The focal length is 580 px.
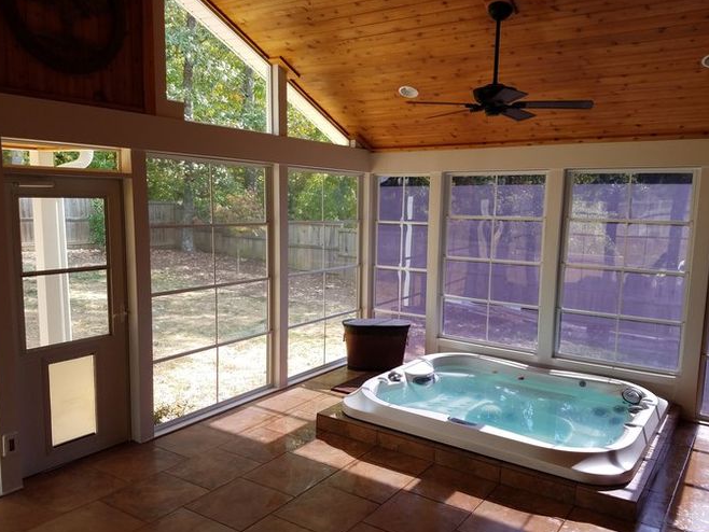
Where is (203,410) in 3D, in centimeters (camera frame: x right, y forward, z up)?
(-141, 534, -135)

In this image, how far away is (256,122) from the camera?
6.22 m

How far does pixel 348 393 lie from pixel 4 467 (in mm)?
3059

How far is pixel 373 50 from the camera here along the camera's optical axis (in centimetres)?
516

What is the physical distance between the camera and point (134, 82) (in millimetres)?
4338

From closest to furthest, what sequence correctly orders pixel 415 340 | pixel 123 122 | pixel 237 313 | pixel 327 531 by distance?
pixel 327 531 < pixel 123 122 < pixel 237 313 < pixel 415 340

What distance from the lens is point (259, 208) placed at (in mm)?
5751

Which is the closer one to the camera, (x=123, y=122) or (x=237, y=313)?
(x=123, y=122)

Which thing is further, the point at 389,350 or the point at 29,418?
the point at 389,350

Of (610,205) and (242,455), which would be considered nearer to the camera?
(242,455)

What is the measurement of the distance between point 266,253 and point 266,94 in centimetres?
161

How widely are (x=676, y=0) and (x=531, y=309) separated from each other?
3398 millimetres

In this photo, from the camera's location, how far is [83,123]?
157 inches

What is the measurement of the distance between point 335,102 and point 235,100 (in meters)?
1.08

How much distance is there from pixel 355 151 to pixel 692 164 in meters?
3.48

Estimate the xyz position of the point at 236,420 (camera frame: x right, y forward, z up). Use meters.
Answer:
(-1.07, 5.23, -1.41)

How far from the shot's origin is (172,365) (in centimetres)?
501

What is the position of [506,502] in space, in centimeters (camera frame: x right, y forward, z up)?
(103, 391, -160)

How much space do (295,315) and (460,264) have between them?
2038 millimetres

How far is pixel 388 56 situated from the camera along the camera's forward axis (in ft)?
17.1

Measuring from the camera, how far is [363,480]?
4166 mm

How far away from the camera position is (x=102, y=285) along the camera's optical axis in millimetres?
4433

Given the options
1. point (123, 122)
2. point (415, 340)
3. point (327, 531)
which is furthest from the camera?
point (415, 340)
